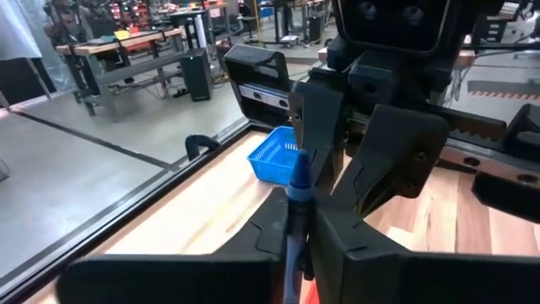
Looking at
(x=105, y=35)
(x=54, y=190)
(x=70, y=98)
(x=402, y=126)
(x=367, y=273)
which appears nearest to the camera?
(x=367, y=273)

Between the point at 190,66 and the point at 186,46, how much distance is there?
0.76 metres

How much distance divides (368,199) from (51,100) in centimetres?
541.0

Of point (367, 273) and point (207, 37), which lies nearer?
point (367, 273)

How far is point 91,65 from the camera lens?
293.1 cm

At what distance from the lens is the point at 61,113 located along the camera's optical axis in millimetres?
3641

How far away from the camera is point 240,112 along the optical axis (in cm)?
313.3

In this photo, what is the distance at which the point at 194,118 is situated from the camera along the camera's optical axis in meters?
3.10

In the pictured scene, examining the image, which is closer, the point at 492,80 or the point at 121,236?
the point at 121,236

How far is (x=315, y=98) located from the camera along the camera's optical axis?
129mm

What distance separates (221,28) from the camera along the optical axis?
5.01 m

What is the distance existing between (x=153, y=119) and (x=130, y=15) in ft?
4.65

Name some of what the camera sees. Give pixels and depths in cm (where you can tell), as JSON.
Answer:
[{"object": "blue crayon", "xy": [297, 203], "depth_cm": 8.8}, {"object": "wooden tabletop", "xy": [202, 210], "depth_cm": 50.3}, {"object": "blue basket", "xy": [272, 159]}]

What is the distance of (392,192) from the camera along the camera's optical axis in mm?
142

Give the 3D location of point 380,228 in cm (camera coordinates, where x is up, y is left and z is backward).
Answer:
(-11.8, -17.2, -43.2)

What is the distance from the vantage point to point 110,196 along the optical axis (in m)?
1.97

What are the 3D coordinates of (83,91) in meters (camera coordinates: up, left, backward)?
(0.748, 2.246, -3.238)

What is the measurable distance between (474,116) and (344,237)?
0.09 metres
